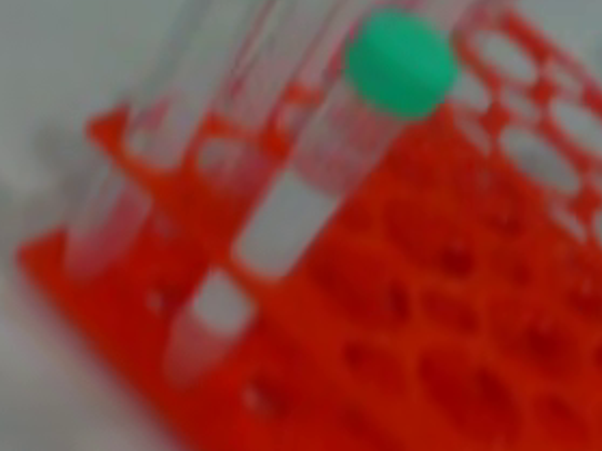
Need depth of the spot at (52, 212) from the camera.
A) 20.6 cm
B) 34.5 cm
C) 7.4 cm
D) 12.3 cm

B

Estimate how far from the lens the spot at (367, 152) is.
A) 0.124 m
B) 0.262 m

B

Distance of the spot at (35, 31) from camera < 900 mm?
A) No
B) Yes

B

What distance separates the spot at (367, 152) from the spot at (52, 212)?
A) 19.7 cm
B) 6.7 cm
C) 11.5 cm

C

